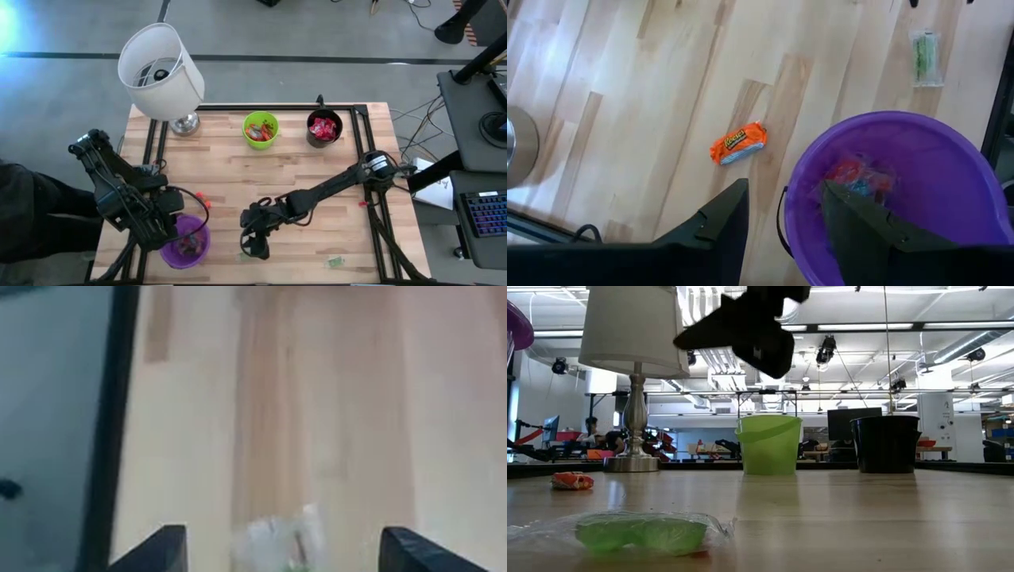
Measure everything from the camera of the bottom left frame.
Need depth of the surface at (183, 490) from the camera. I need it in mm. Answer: About 258 millimeters
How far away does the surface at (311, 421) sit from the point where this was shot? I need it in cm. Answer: About 24.3 centimeters
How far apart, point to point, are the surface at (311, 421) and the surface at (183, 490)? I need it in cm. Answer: About 6.6 centimeters
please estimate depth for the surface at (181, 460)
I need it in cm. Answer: About 26.4 centimeters
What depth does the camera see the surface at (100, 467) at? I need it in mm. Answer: About 284 millimeters
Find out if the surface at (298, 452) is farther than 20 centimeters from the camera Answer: Yep
